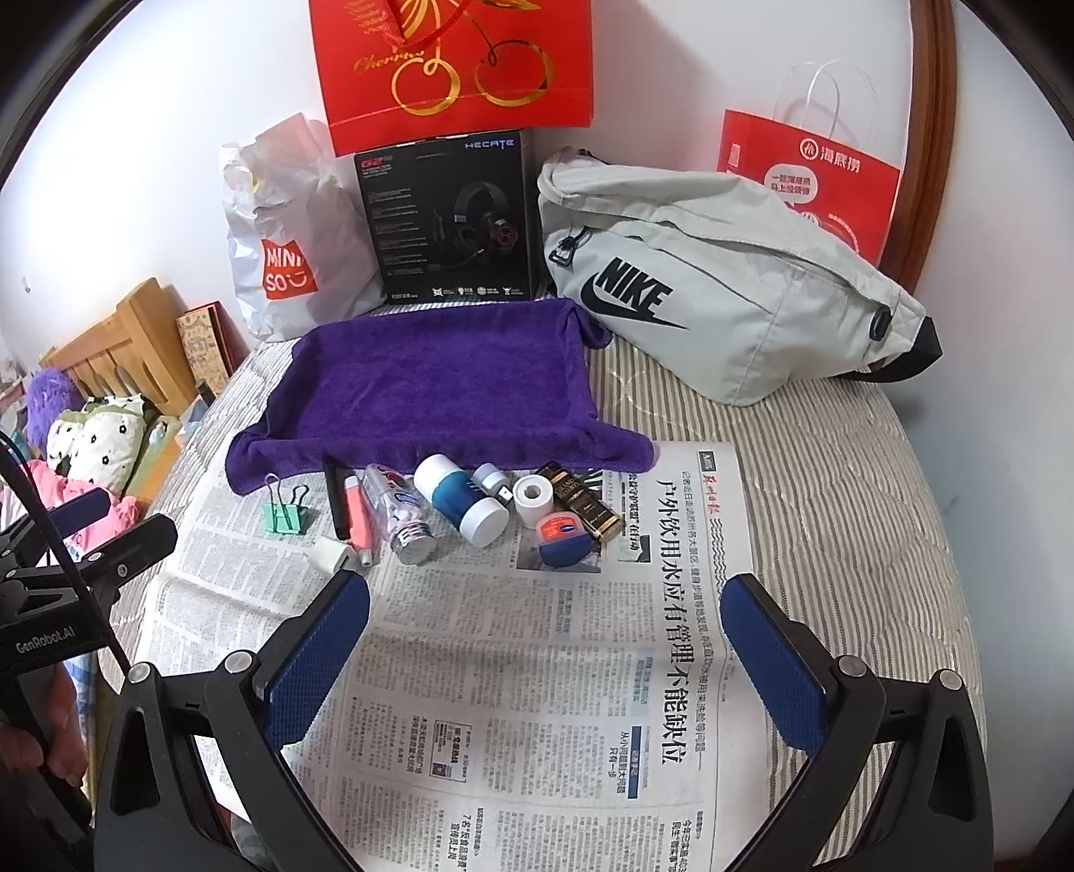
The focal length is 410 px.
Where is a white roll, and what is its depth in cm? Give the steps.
Location: (531, 488)
Endpoints: (531, 475), (537, 524)
Apparent span = √((537 - 531)² + (524 - 475)²) = 49 px
True span ≈ 3.6 cm
Distance from the camera = focal length × true span / apparent span = 410 × 3.6 / 49 = 30.1 cm
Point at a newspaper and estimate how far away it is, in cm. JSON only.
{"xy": [516, 713], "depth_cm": 21.9}
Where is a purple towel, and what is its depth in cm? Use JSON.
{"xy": [475, 386], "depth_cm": 41.4}
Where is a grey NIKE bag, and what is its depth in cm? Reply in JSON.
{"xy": [699, 267], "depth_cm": 33.3}
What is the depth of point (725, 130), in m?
0.354
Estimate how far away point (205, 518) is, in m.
0.319
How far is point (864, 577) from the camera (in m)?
0.261
